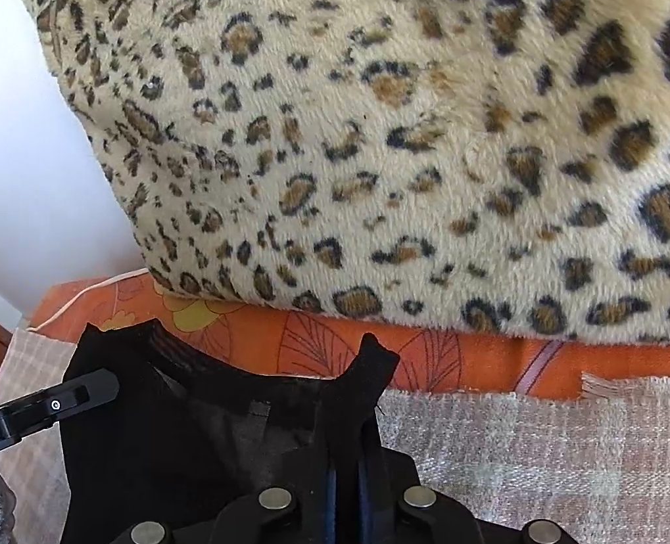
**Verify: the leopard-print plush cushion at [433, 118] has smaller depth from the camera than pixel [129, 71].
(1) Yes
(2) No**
(1) Yes

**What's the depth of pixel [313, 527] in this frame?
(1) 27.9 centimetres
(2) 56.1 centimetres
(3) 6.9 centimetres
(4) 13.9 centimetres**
(3) 6.9 centimetres

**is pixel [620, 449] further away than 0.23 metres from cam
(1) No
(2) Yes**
(1) No

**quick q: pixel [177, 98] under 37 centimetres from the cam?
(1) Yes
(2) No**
(1) Yes

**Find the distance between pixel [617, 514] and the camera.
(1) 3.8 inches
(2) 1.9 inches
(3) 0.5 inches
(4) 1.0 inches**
(1) 3.8 inches

